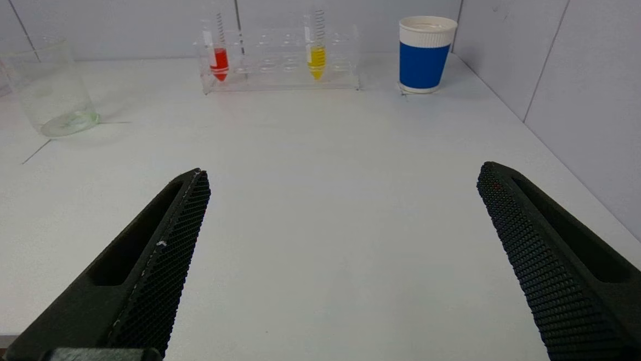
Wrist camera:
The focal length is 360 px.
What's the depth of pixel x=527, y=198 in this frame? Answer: It's about 10.1 cm away.
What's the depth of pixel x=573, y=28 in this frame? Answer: It's about 36.4 cm away.
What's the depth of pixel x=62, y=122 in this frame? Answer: It's about 44.6 cm away.
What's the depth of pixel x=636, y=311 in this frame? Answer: It's about 6.8 cm away.
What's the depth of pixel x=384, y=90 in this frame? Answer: It's about 54.2 cm away.
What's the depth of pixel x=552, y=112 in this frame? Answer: It's about 39.9 cm away.
